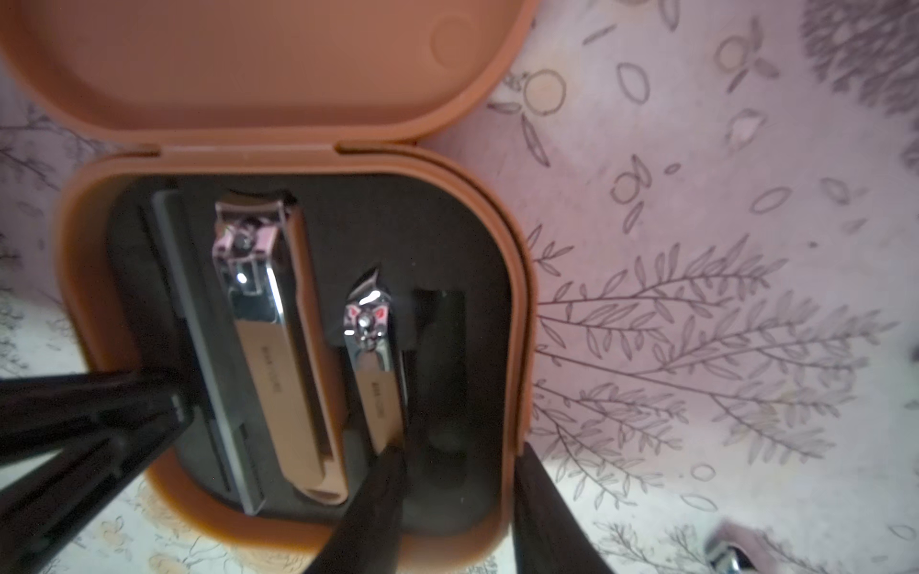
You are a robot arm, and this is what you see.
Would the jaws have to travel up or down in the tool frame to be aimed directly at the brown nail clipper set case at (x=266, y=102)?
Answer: up
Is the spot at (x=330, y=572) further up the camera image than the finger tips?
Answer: no
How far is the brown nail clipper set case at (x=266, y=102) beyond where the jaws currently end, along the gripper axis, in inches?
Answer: 0.6 inches
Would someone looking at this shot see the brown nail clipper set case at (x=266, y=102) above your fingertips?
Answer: yes
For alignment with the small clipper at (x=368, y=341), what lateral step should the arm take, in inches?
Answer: 0.8 inches to the left
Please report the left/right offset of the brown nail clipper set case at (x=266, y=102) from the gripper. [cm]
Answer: 4.1 centimeters to the left
